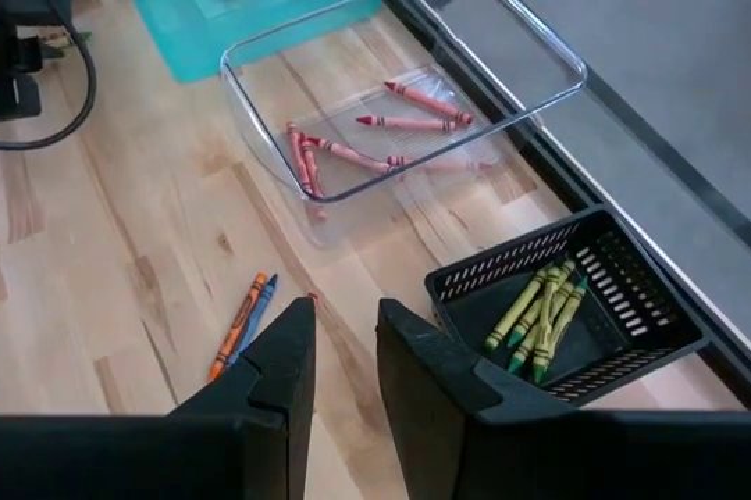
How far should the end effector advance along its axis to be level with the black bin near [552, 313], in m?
0.204 m
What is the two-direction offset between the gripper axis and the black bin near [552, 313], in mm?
right by 172 mm and down by 110 mm
